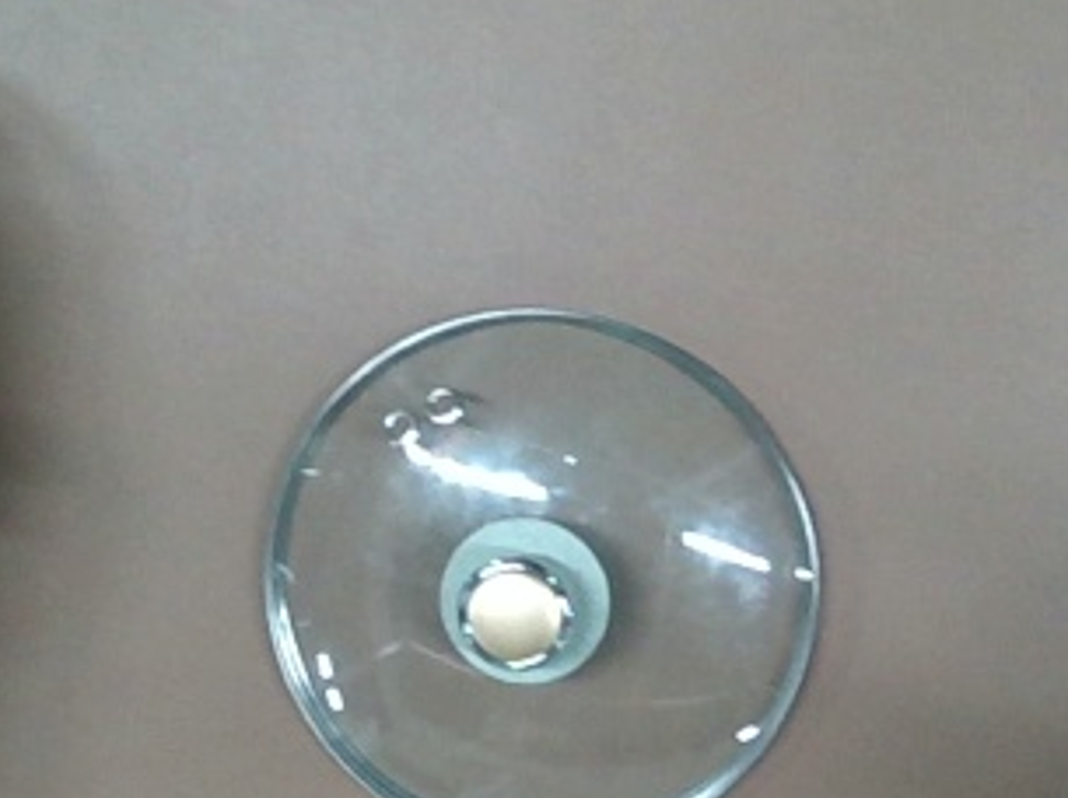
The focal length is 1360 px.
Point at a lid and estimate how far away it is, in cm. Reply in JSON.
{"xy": [541, 586], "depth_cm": 53.6}
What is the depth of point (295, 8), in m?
0.564
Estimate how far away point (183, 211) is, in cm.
58.3
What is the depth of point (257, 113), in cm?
57.3
